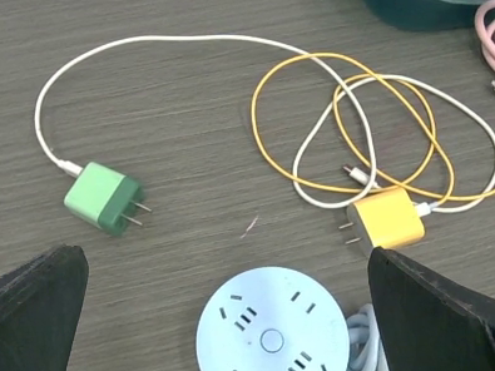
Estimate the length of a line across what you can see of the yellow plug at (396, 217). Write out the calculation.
Physical span ≈ 6.1 cm
Edges: (355, 230), (429, 208)
Apparent span = √((429 − 355)² + (230 − 208)²) = 77 px
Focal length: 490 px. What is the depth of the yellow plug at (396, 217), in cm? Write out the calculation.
Depth = focal length × physical span / apparent span = 490 × 6.1 / 77 = 38.8 cm
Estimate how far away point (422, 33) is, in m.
0.46
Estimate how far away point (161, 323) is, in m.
0.35
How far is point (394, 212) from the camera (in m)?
0.36
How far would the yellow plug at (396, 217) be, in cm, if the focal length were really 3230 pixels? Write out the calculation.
Depth = focal length × physical span / apparent span = 3230 × 6.1 / 77 = 255.9 cm
